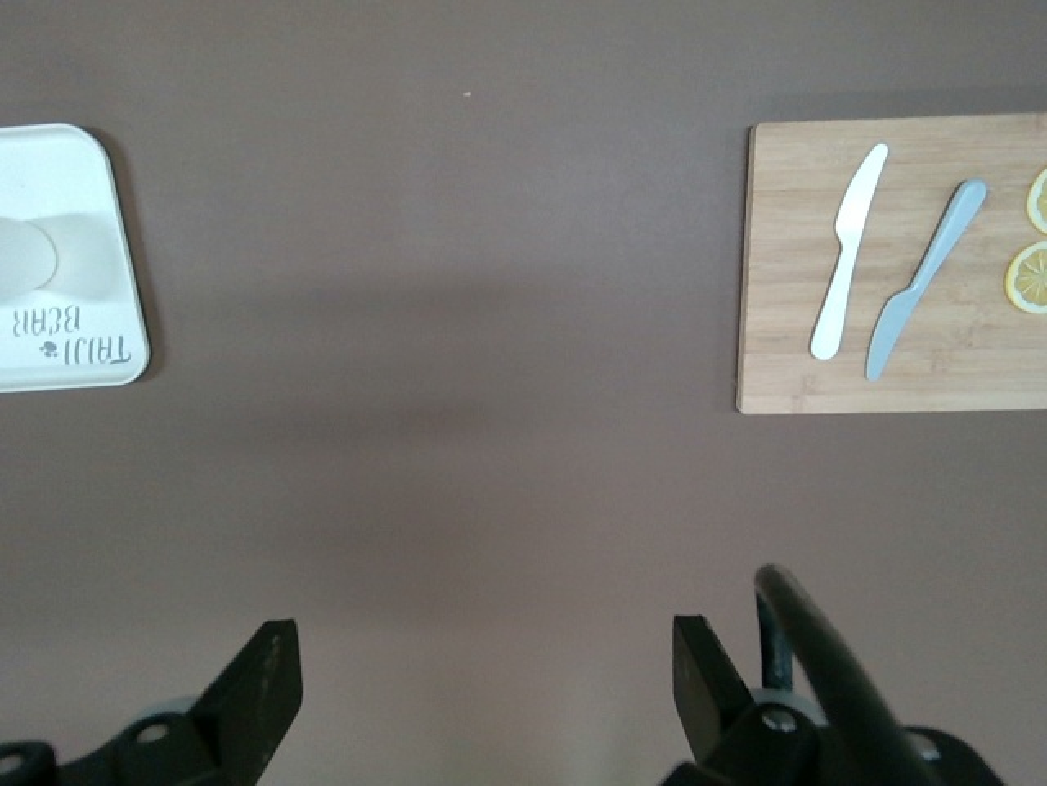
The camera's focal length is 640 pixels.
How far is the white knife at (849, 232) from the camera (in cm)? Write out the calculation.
Actual size ~ 16.7 cm
Edge pixels: (818, 357), (870, 150)
Size in pixels = sqrt((870 - 818)**2 + (357 - 150)**2) = 213 px
Distance from the camera = focal length * actual size / size in pixels = 640 * 16.7 / 213 = 50.2 cm
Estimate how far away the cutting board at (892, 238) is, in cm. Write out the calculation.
Actual size ~ 23.6 cm
Edge pixels: (892, 120), (892, 410)
Size in pixels = 410 - 120 = 290 px
Distance from the camera = focal length * actual size / size in pixels = 640 * 23.6 / 290 = 52.1 cm
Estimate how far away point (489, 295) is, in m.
0.55
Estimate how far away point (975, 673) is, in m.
0.62
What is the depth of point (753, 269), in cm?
52.2
